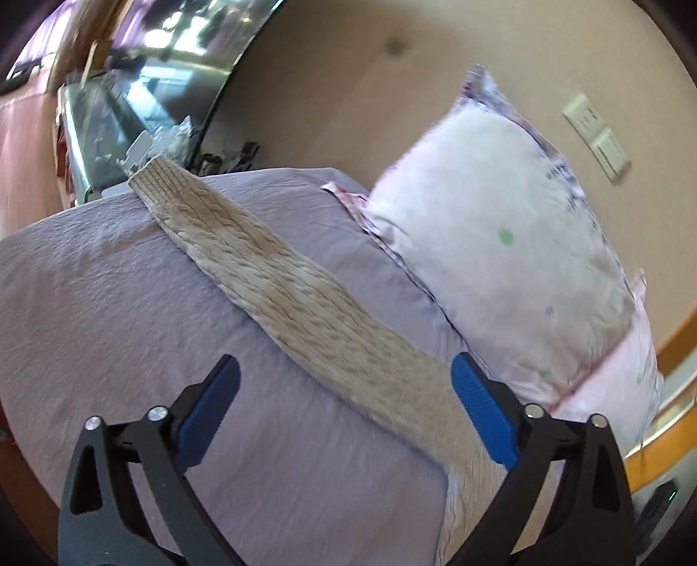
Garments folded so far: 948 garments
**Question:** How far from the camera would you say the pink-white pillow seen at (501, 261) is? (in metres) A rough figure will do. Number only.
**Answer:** 0.36

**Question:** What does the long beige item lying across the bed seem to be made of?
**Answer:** Cable-knit fabric

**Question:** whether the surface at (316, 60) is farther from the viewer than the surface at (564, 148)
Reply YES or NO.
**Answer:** YES.

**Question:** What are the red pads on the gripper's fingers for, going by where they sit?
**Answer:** The pads are blue, not red; they look meant for gripping.

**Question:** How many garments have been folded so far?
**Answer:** 948 garments

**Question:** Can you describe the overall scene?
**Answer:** A black gripper with blue pads reaches over a bed covered with a greyish-purple sheet. A long beige knitted piece stretches across the bed, with pale pillows to the right. Behind it are a beige wall with a white switch plate and, at the upper left, a shiny glass-like surface and a wooden-looking floor.

